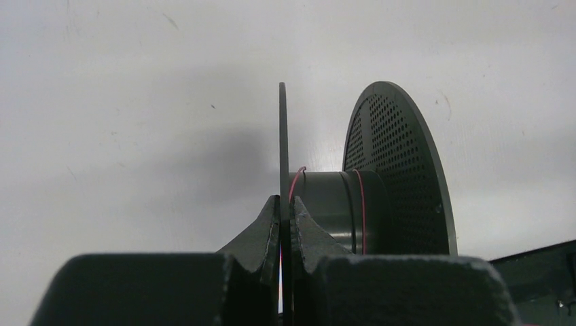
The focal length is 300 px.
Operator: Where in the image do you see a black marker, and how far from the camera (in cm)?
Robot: not in view
Operator: Can you estimate how far the spot at (551,22) is from the spot at (414,152) (cm)?
Robot: 47.9 centimetres
Operator: Say the depth of the spool. Report lengths in cm.
Robot: 15.9 centimetres
